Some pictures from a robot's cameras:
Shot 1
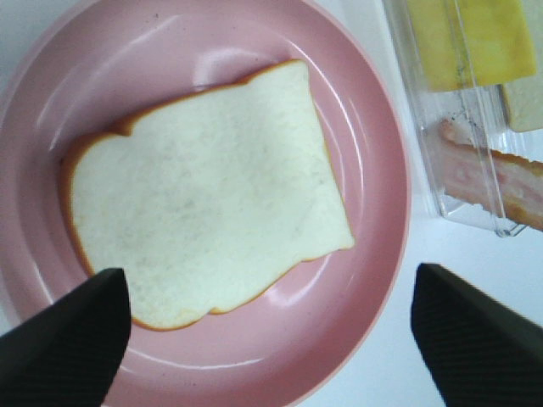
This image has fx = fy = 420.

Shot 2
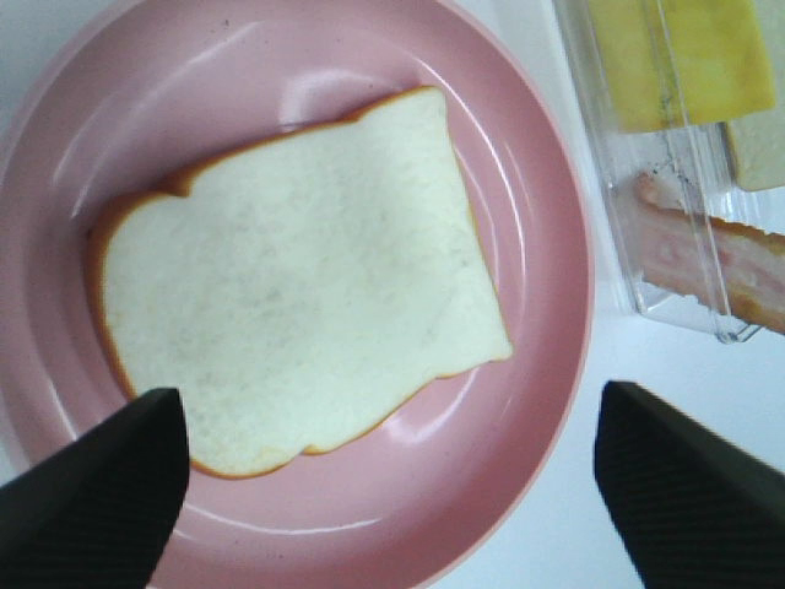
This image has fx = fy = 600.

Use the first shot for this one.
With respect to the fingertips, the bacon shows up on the right side of the frame.
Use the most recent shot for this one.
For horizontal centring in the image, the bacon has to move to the left.
